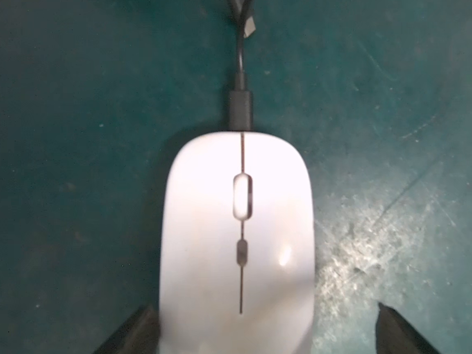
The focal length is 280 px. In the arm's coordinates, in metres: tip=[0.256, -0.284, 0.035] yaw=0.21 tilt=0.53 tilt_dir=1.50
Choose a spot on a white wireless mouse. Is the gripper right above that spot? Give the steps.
White wireless mouse: at (238, 209)
Going straight down, the gripper lands at: (266, 324)
Gap right in the image: about -0.009 m
Gap up in the image: about 0.038 m
Image right, in the arm's axes = (cos(yaw), sin(yaw)) = (cos(0.21), sin(0.21)) = (0.978, 0.208)
Image up, in the arm's axes = (-sin(yaw), cos(yaw)) = (-0.208, 0.978)
Move = gap right * image right + gap up * image up = -0.009 * (0.978, 0.208) + 0.038 * (-0.208, 0.978) = (-0.017, 0.035) m
Goal = tip + move = (0.256, -0.284) + (-0.017, 0.035) = (0.239, -0.249) m
Length of the move = sqrt((-0.017)^2 + 0.035^2) = 0.039 m
Lined up (within 0.02 m)? 0.039 >= 0.02, so no
